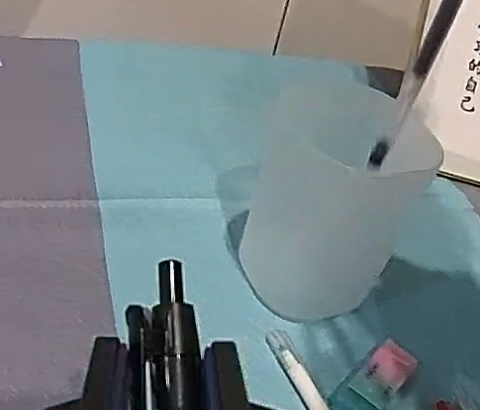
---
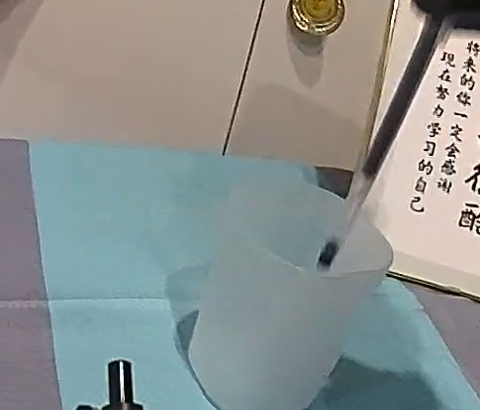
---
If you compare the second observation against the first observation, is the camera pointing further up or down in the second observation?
up
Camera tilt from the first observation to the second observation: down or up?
up
